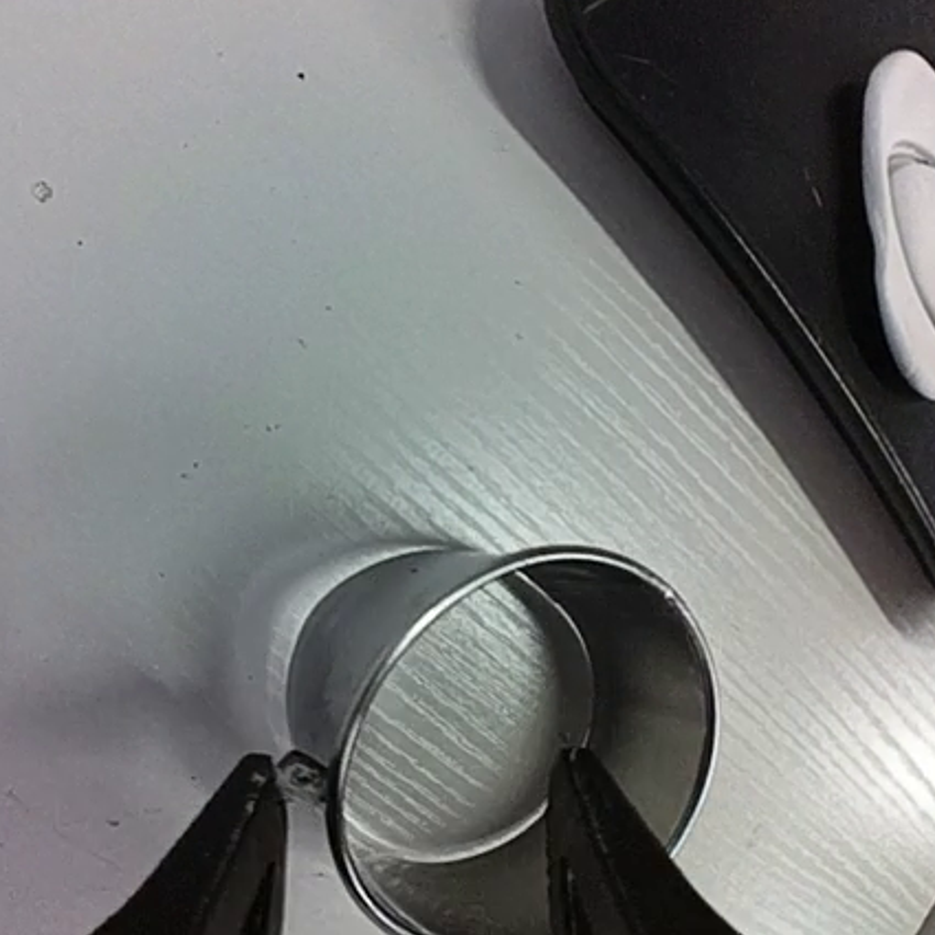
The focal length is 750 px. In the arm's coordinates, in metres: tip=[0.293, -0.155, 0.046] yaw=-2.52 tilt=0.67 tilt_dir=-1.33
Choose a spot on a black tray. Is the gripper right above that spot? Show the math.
Black tray: pixel (727, 18)
Where the gripper would land: (356, 723)
Error right in the image ≈ 0.107 m
Error up in the image ≈ 0.182 m
Image right, in the arm's axes = (cos(yaw), sin(yaw)) = (cos(-2.52), sin(-2.52)) = (-0.813, -0.582)
Image up, in the arm's axes = (-sin(yaw), cos(yaw)) = (0.582, -0.813)
Move = error right * image right + error up * image up = 0.107 * (-0.813, -0.582) + 0.182 * (0.582, -0.813) = (0.019, -0.210) m
Target = tip + move = (0.293, -0.155) + (0.019, -0.210) = (0.312, -0.365) m
Length of the move = sqrt(0.019^2 + (-0.210)^2) = 0.211 m
Lined up (within 0.02 m)? 0.211 >= 0.02, so no
